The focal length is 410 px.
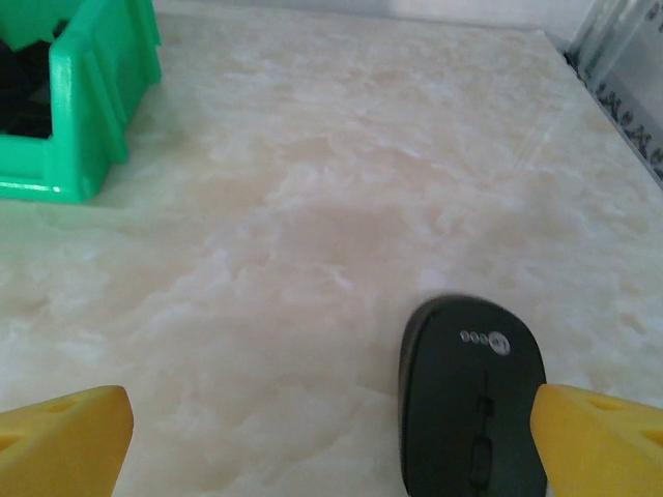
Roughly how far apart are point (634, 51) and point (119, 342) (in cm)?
52.4

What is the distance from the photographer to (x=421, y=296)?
21.3 centimetres

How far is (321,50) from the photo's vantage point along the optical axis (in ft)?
1.19

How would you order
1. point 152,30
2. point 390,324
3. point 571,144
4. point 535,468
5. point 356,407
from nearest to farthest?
point 535,468, point 356,407, point 390,324, point 152,30, point 571,144

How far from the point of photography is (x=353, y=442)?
0.545ft

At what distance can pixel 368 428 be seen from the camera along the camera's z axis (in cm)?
17.0

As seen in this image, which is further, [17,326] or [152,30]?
[152,30]

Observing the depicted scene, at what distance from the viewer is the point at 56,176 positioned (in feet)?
0.62

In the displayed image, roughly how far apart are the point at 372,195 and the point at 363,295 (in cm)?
7.5

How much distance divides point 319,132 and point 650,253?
22.7cm

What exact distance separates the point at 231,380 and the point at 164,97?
22.0 centimetres

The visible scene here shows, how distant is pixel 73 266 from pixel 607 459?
0.733ft

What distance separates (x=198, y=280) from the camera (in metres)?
0.20

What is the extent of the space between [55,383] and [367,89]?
0.29 m

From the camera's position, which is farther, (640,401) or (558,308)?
(558,308)

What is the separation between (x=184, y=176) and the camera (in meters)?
0.25

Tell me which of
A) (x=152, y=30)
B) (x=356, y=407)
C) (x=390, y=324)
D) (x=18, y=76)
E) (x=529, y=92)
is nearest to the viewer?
(x=356, y=407)

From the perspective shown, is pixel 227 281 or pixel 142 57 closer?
pixel 227 281

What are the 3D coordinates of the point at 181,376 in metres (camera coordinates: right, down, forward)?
(-0.065, 0.053, 0.175)

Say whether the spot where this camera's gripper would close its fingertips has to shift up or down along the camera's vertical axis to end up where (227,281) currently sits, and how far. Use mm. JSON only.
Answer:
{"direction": "up", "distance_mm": 21}

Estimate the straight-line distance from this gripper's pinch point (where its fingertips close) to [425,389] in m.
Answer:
0.08

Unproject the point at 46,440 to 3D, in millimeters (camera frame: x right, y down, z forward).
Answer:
(-48, 31, 67)

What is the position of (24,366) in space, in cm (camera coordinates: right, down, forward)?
(-13.0, 4.8, 17.1)

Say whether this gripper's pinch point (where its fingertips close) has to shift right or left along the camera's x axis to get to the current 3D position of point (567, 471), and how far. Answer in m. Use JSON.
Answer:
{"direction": "right", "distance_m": 0.047}

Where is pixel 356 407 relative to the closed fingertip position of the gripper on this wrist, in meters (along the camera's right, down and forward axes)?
(0.010, 0.031, 0.082)

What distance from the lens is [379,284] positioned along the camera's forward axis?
0.705 feet

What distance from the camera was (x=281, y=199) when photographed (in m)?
0.24
